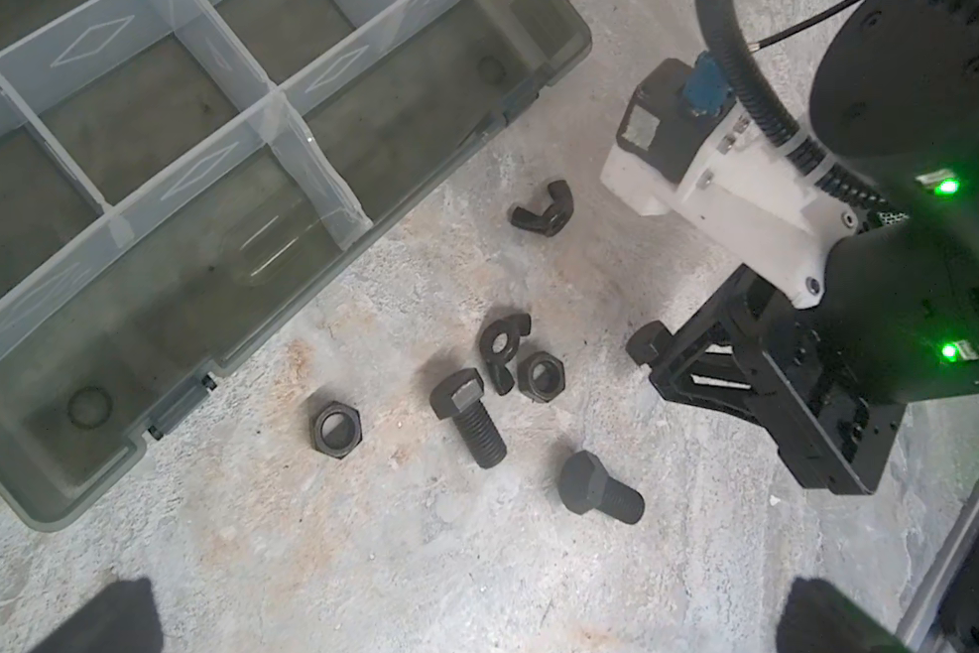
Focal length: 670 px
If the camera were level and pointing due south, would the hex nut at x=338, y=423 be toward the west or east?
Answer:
east
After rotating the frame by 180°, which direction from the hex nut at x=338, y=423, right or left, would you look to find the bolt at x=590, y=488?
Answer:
left
